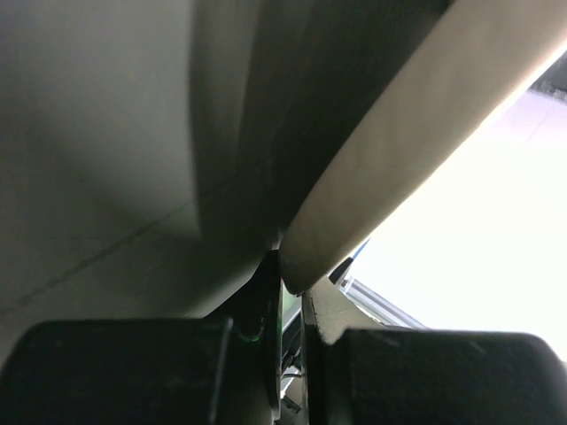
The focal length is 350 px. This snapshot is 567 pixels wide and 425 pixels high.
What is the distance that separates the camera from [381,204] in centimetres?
7.8

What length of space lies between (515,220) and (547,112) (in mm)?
154

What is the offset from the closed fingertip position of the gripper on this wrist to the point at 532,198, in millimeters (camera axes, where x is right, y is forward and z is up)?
(330, 313, 38)

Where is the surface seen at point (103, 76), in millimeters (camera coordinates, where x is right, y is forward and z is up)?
(-22, 41, 16)

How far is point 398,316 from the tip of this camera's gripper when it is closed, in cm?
59.1

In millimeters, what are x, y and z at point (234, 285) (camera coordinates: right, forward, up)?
(-19, 124, -26)

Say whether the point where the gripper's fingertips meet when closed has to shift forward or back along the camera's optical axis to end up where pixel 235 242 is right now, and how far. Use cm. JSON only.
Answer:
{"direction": "back", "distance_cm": 4.6}

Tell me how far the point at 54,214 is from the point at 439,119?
64mm

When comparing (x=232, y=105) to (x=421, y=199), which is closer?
(x=232, y=105)

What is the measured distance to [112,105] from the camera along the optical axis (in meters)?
0.04

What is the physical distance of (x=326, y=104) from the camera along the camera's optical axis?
4.13 inches

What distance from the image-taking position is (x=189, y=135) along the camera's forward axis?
59 mm

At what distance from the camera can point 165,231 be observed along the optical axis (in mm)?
70

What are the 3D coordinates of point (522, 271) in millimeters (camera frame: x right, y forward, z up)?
(354, 517, -88)

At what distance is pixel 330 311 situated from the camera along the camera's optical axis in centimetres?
8.2

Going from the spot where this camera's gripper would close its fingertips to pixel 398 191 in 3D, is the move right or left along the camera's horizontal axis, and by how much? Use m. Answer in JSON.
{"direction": "right", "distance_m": 0.023}

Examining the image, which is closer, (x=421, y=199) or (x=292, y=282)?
(x=292, y=282)

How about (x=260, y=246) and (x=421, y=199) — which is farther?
(x=421, y=199)

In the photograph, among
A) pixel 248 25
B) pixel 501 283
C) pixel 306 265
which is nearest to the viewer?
pixel 248 25

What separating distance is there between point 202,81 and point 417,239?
58.9cm

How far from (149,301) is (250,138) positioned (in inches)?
1.74

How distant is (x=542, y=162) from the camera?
43.4cm

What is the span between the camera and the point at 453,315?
2.040ft

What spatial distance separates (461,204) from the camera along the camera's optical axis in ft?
1.71

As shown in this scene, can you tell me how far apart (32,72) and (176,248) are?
4.8 centimetres

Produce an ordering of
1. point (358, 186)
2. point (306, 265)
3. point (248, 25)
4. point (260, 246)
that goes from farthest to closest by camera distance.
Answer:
point (260, 246) → point (306, 265) → point (358, 186) → point (248, 25)

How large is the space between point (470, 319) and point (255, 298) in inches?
24.96
